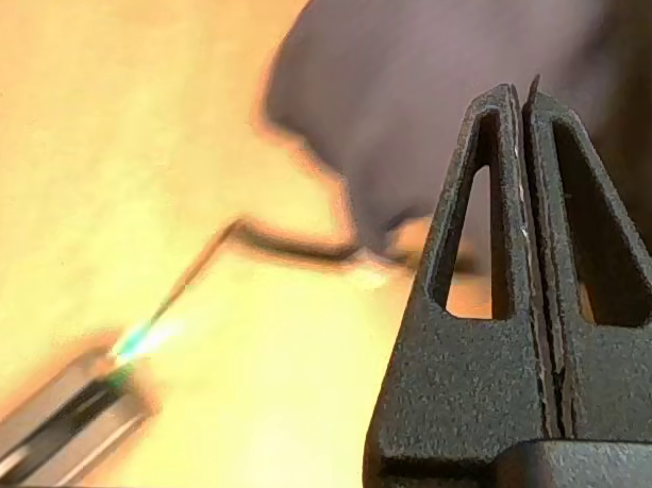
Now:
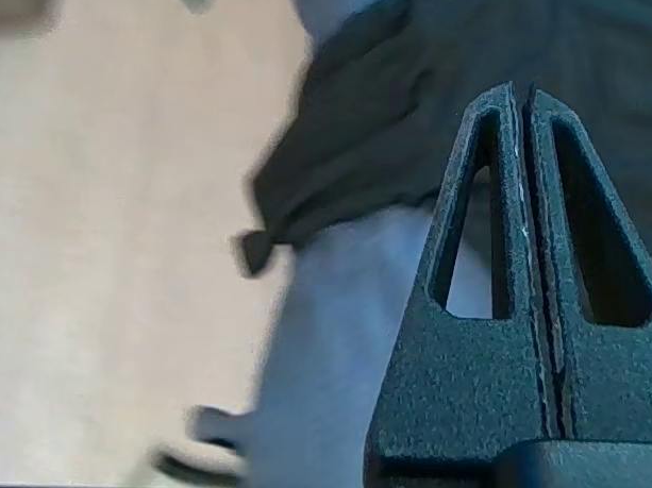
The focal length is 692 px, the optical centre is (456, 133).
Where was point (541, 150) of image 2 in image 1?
on the gripper
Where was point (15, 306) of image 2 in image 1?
[100, 82]
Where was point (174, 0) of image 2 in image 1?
out of view
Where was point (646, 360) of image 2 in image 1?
on the gripper
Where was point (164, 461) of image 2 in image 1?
[236, 229]
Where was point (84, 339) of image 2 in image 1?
[164, 115]
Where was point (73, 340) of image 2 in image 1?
[154, 115]
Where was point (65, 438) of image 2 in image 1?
[145, 202]
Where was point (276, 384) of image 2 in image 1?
out of view
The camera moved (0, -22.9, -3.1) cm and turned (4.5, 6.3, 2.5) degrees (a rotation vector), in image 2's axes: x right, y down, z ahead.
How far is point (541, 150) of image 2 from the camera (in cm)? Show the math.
Same point in image 1: it moves with the camera, so can't triangulate
Depth by eye ≈ 10.7 cm
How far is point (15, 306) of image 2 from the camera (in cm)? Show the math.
Same point in image 1: (100, 82)
Lens distortion: small
Without the rotation = (100, 82) rotated by (-4.5, -6.3, -2.5) degrees = (-2, 153)
Disparity in y = 153 - 306 = -153 px
Pixels from centre = 153 - 133 = 20 px
Depth = (focal length × move down - pixels from centre × move ahead) / disparity = (692 × (-22.9) - 20 × (-3.1)) / (-153) = (-15846.8 - (-62)) / (-153) = -15784.8 / (-153) = 103.2 cm
